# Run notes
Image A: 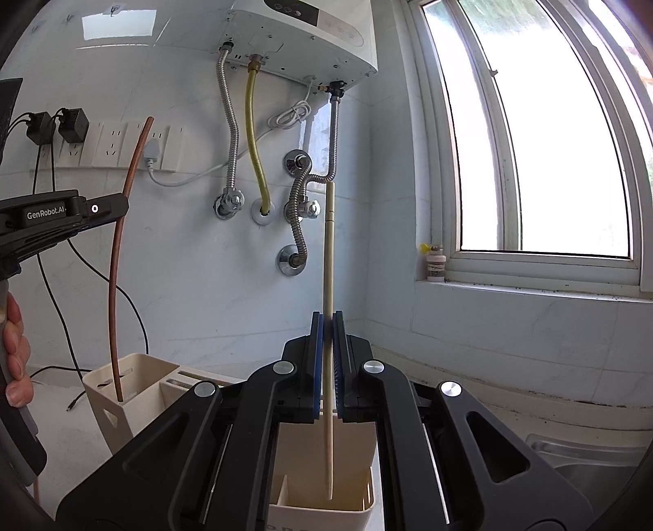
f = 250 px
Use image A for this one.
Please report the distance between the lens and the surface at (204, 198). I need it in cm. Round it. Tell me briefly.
41 cm or so.
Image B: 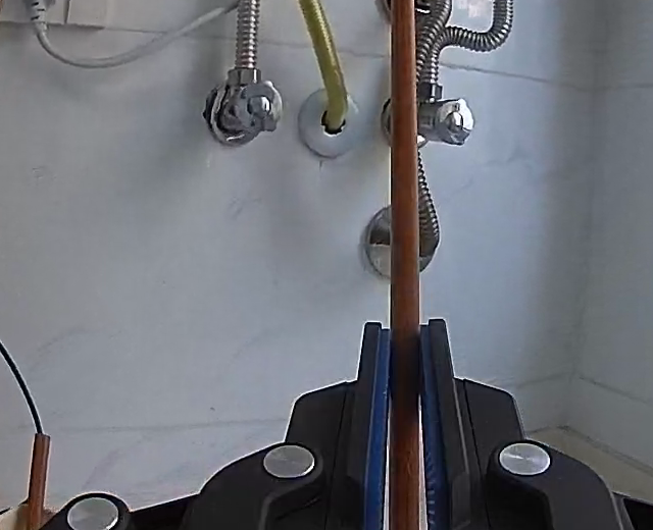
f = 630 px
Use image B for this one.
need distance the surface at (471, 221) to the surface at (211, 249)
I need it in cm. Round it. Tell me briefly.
Best guess: 23 cm.
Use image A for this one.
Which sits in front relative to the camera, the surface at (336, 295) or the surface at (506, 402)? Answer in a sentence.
The surface at (506, 402) is nearer.
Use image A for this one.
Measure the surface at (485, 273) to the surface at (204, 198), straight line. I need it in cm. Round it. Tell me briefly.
About 57 cm.
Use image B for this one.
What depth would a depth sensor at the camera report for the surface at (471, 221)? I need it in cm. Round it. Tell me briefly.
Maybe 55 cm.
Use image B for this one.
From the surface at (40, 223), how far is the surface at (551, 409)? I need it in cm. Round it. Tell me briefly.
Looks like 52 cm.
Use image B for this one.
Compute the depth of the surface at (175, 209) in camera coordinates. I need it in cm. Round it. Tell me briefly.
Roughly 46 cm from the viewpoint.
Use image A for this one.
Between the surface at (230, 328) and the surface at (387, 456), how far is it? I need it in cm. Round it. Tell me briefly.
Approximately 46 cm.
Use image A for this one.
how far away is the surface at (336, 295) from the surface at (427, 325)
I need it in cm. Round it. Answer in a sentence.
It comes to 22 cm.
